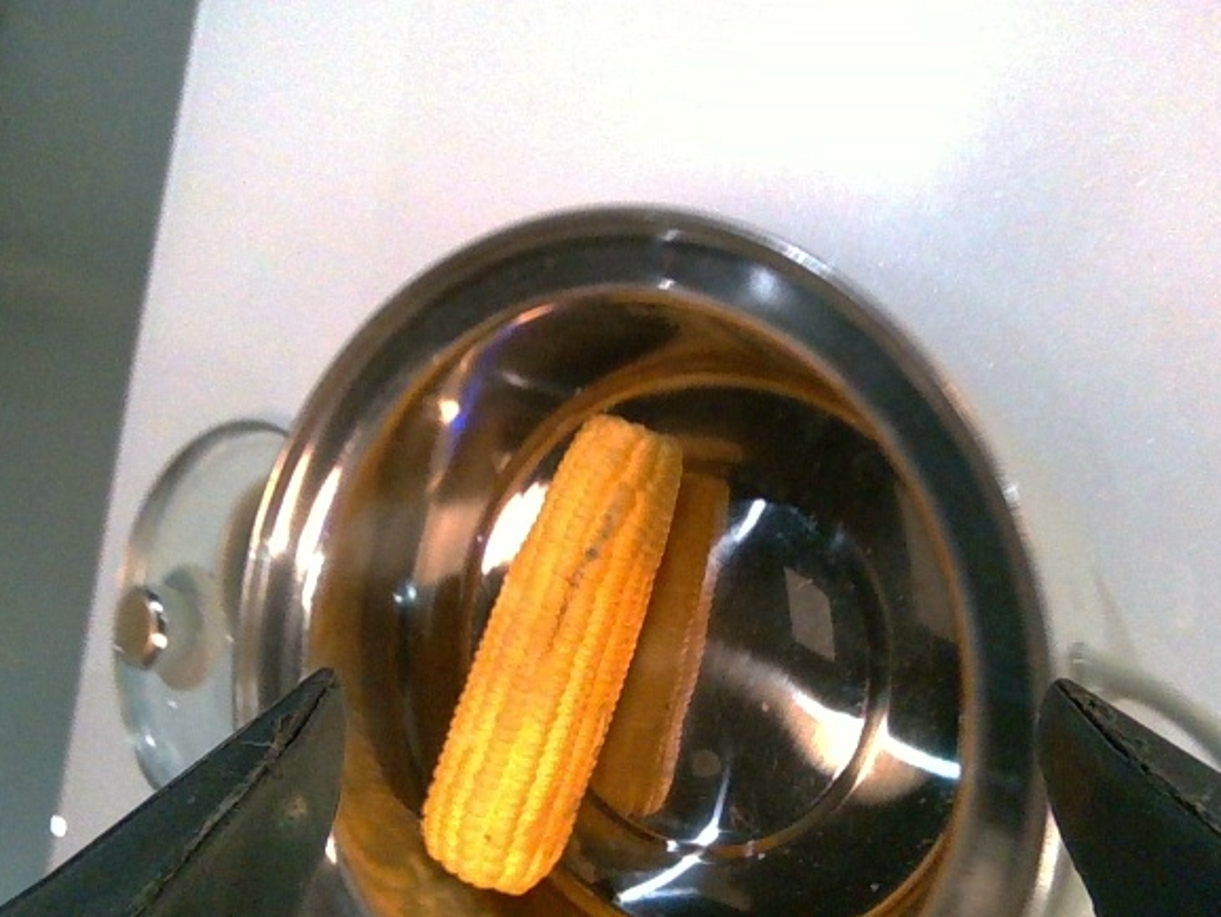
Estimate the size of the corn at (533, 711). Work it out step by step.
Actual span ≈ 15.7 cm
Opposite edges: (474, 884), (632, 425)
Apparent span = sqrt((632 - 474)^2 + (884 - 425)^2) = 485 px
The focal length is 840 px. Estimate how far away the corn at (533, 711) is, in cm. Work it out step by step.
Depth = focal length * actual span / apparent span = 840 * 15.7 / 485 = 27.2 cm
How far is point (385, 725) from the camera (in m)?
0.302
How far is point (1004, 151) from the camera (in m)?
0.295
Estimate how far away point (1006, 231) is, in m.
0.292
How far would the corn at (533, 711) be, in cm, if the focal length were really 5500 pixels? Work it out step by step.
Depth = focal length * actual span / apparent span = 5500 * 15.7 / 485 = 178.0 cm
